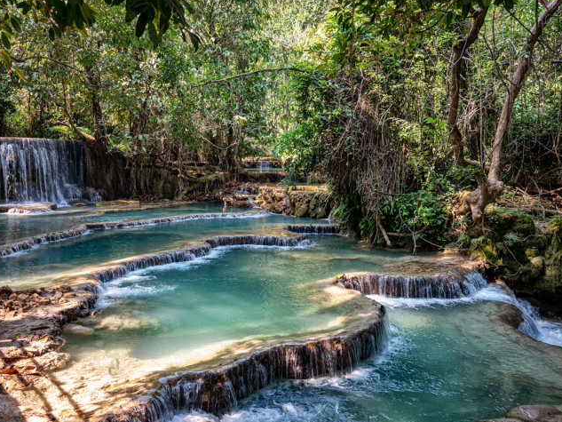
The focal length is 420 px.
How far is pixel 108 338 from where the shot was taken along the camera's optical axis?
554cm

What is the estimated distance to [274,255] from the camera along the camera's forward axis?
1035cm

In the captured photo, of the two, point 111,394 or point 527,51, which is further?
point 527,51

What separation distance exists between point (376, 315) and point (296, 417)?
2071 mm

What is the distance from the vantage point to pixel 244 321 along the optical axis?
6301 mm

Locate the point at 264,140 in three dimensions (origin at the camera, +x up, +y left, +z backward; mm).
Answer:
(2752, 642, -16573)

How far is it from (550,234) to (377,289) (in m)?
3.60

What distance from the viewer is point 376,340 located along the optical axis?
19.0 feet

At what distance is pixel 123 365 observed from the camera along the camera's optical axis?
4.79 metres

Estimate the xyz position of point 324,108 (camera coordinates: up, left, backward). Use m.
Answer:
(2.53, -1.09, -10.39)

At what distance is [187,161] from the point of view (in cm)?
2318

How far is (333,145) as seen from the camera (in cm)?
1089

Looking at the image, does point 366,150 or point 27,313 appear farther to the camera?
point 366,150

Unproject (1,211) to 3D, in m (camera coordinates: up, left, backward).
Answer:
(-0.02, 10.17, -16.01)

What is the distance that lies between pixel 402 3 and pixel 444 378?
4.34 m

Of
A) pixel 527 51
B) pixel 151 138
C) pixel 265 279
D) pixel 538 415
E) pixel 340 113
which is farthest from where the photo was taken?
pixel 151 138

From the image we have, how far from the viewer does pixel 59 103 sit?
61.3ft

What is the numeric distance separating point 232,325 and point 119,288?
9.14 feet

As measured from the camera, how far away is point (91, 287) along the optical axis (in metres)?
7.22

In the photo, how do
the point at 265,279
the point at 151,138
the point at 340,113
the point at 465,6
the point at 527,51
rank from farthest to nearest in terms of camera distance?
1. the point at 151,138
2. the point at 340,113
3. the point at 265,279
4. the point at 527,51
5. the point at 465,6

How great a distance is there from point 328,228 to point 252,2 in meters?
6.66

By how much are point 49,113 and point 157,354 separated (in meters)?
21.2

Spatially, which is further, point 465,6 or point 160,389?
point 160,389
